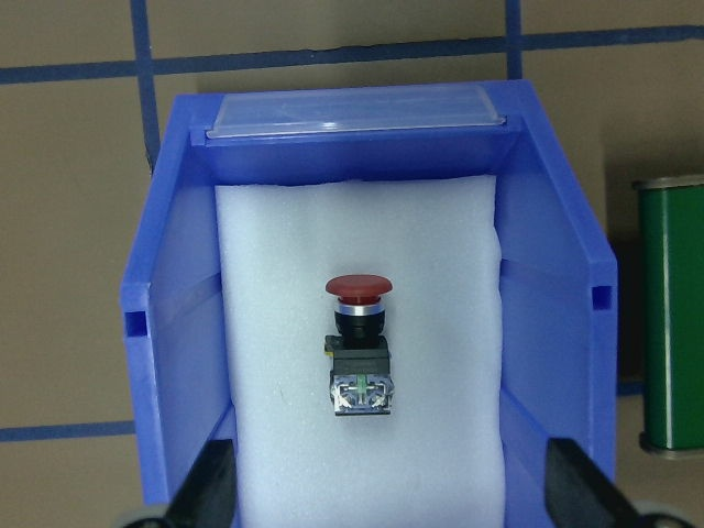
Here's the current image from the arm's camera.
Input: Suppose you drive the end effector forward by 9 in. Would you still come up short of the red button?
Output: No.
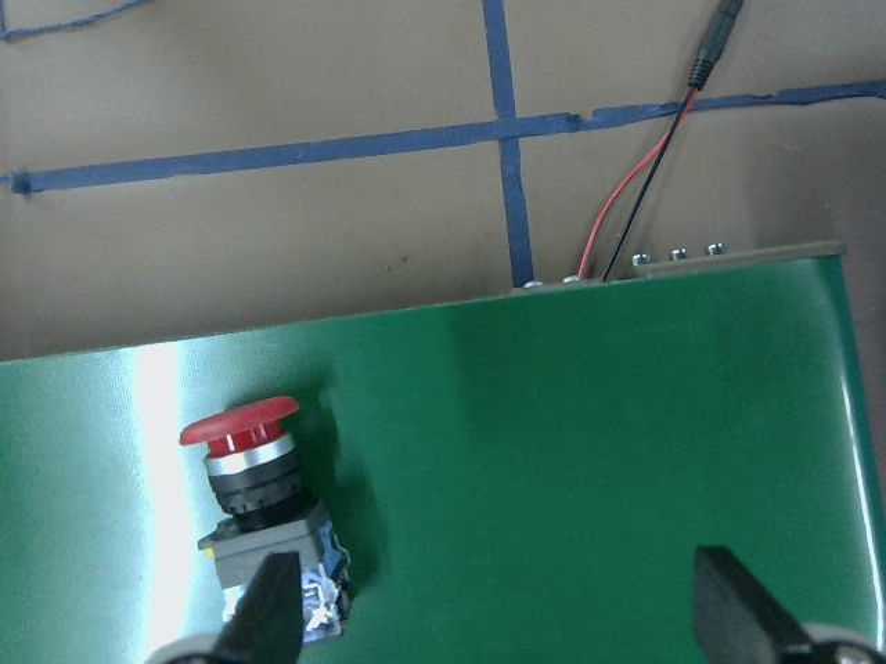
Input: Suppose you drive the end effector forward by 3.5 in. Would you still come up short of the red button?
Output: No.
